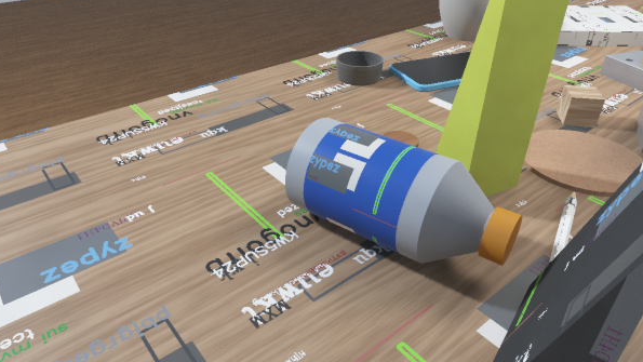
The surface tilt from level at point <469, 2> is 85°.
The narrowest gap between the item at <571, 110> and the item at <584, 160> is 2cm.
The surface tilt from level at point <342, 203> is 83°.
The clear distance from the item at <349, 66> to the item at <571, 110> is 18cm.
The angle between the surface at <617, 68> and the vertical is 0°.
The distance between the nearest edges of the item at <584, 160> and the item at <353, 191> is 10cm.
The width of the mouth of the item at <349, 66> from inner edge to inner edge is 5cm.
